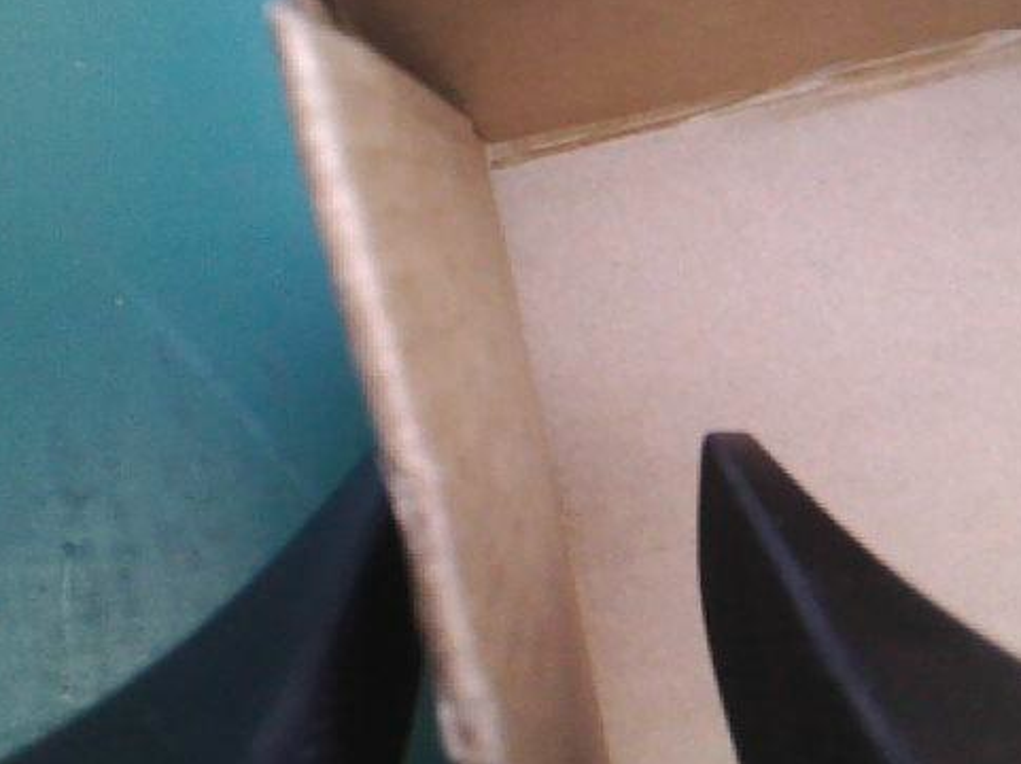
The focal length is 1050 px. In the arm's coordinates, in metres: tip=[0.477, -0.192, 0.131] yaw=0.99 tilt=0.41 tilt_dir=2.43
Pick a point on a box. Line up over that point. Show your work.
Box: pixel (797, 113)
Where the gripper would land: (541, 445)
Offset right in the picture ≈ 0.044 m
Offset up in the picture ≈ 0.054 m
Picture right, in the arm's axes = (cos(yaw), sin(yaw)) = (cos(0.99), sin(0.99)) = (0.549, 0.836)
Picture up, in the arm's axes = (-sin(yaw), cos(yaw)) = (-0.836, 0.549)
Move = offset right * picture right + offset up * picture up = 0.044 * (0.549, 0.836) + 0.054 * (-0.836, 0.549) = (-0.021, 0.066) m
Target = tip + move = (0.477, -0.192) + (-0.021, 0.066) = (0.456, -0.126) m
Distance to move = sqrt((-0.021)^2 + 0.066^2) = 0.069 m
Lined up already (within 0.02 m)? 0.069 >= 0.02, so no
